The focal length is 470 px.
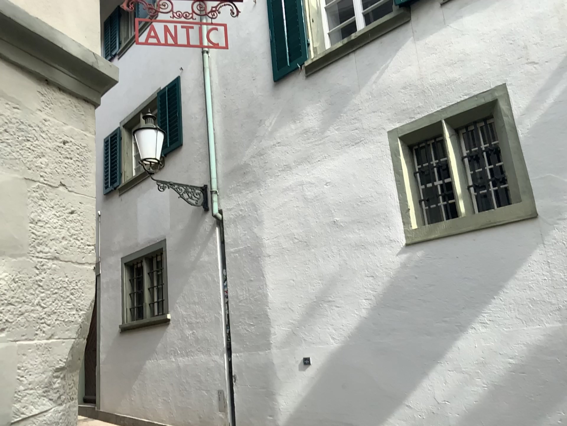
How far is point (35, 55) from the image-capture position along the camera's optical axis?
1877mm

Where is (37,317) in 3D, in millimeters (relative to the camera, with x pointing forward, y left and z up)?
(1696, 865, -372)

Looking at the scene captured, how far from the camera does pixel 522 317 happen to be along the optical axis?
13.5ft

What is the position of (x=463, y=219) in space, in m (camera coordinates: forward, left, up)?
(4.61, -1.79, -0.06)

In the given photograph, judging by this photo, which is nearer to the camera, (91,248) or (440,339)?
(91,248)

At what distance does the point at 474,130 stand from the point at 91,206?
153 inches

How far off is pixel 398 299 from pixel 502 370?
1173mm

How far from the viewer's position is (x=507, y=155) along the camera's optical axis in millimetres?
4402

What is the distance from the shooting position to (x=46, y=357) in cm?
169

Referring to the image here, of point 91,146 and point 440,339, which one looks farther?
point 440,339

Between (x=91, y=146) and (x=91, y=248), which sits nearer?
(x=91, y=248)

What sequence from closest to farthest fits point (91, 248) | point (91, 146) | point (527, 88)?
1. point (91, 248)
2. point (91, 146)
3. point (527, 88)

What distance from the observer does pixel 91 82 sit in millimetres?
2113

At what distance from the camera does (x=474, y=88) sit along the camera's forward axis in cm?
470

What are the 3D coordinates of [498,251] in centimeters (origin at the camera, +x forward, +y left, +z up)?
(433, -201, -34)

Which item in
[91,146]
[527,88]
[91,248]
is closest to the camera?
[91,248]

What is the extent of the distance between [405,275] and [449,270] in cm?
48

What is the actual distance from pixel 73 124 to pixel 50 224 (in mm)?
471

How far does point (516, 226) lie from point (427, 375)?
1656mm

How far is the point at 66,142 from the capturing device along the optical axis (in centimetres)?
196

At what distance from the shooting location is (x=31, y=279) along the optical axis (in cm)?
171

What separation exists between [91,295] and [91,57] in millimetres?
1023

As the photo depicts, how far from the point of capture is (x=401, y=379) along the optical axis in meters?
4.82
